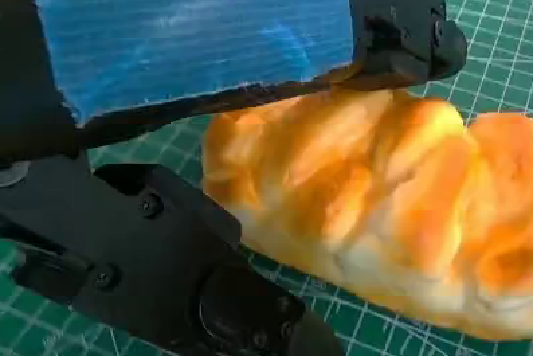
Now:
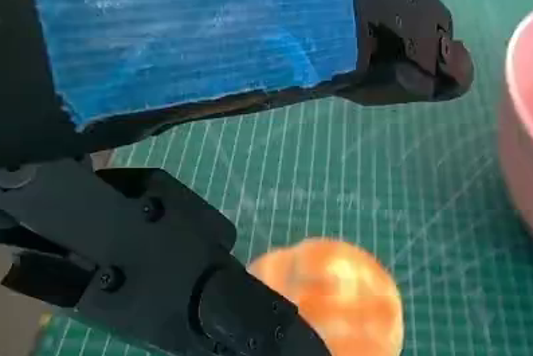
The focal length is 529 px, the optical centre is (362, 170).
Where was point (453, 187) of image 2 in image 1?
out of view
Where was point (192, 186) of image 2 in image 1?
hidden
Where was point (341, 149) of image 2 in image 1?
hidden
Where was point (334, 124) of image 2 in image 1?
hidden
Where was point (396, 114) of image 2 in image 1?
out of view
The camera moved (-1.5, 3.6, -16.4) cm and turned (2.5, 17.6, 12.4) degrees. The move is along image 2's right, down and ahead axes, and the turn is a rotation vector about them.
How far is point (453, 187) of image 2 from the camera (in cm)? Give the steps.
In image 1: out of view, so can't triangulate
Depth ≈ 32.3 cm
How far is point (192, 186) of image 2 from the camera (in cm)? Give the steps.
In image 1: hidden, so can't triangulate
Depth ≈ 29.7 cm
